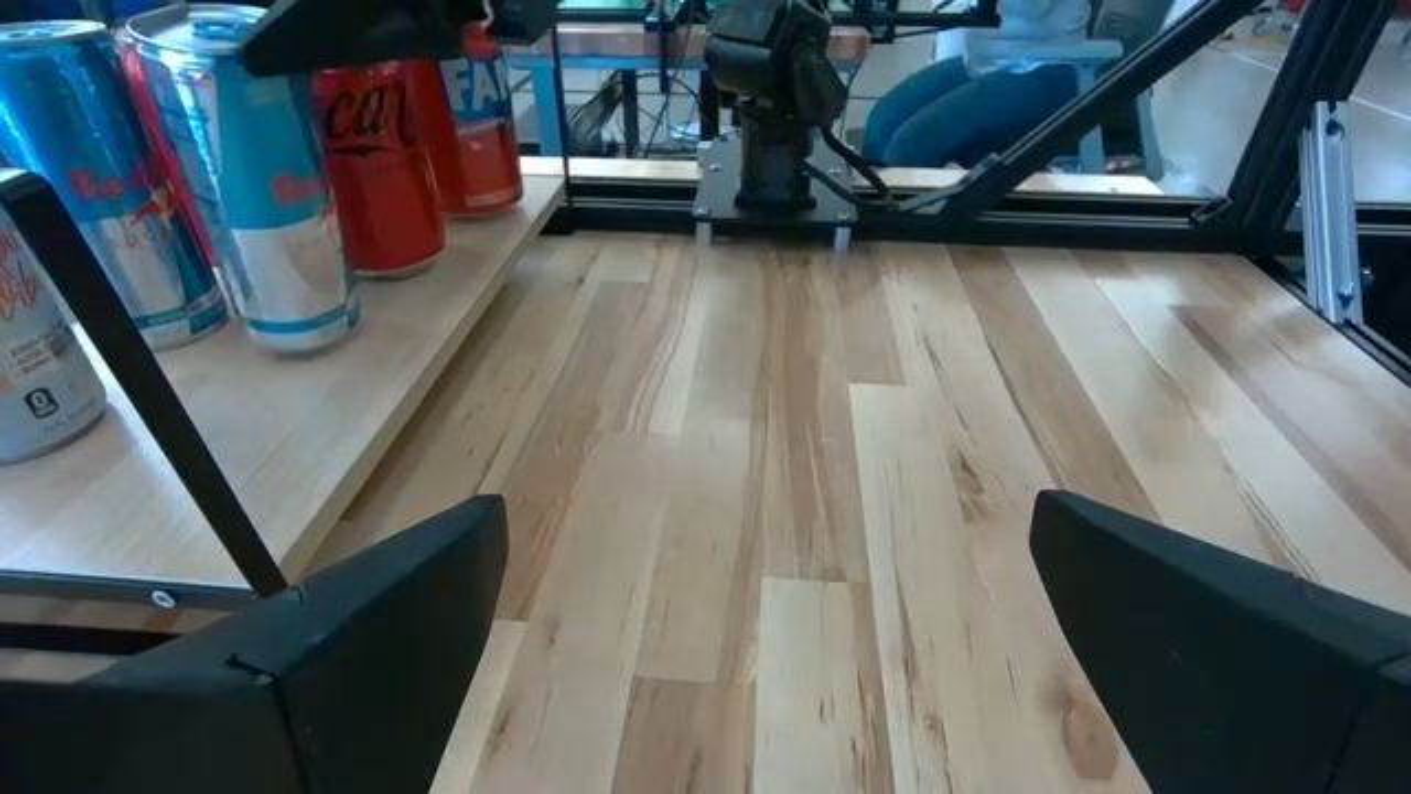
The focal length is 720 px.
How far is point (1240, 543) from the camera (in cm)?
30.1
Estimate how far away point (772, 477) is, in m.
0.337
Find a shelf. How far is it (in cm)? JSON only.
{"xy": [442, 329], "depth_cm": 36.3}
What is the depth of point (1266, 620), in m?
0.067
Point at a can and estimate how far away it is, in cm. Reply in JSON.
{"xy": [263, 210], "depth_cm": 29.6}
